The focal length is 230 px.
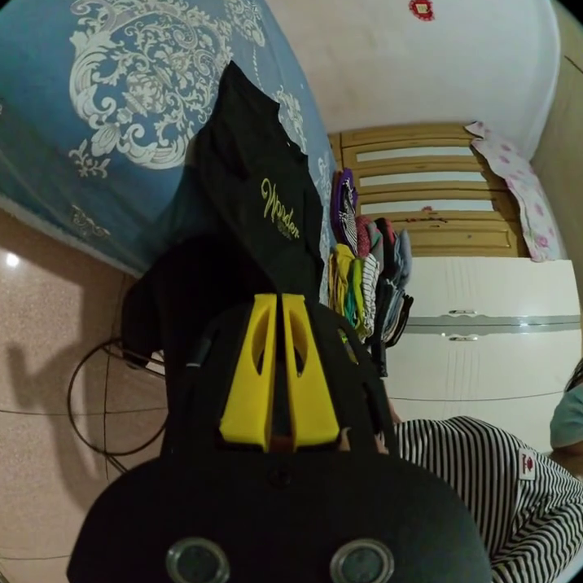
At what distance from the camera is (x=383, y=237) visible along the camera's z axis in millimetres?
1605

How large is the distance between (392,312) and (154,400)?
145.3cm

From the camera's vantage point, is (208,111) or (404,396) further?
(404,396)

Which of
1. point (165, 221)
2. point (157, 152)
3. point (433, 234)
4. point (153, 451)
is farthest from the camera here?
point (433, 234)

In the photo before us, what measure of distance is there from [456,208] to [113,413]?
2956 mm

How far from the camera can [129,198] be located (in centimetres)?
26.0

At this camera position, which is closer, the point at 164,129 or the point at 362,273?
the point at 164,129

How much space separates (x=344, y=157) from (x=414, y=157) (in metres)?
0.87

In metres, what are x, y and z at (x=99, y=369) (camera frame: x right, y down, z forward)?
(-0.676, 0.266, 0.604)

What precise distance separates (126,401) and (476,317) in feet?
7.66

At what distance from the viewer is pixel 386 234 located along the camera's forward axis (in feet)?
5.27

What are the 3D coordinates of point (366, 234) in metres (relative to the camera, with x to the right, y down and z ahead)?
(0.539, -0.413, 1.574)

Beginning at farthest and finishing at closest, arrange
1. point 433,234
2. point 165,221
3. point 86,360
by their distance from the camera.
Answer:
1. point 433,234
2. point 86,360
3. point 165,221

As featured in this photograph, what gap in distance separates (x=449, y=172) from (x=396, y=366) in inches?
84.35

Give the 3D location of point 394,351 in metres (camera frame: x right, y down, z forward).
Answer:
(0.845, 0.475, 1.731)

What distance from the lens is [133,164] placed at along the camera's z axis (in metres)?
0.22

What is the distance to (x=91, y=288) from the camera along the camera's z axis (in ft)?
1.97

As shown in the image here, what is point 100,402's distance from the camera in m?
0.58

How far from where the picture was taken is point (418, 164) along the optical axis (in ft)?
7.16

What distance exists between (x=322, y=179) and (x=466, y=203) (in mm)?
1868

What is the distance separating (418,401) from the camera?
1543 mm

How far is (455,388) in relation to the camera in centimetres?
144.9
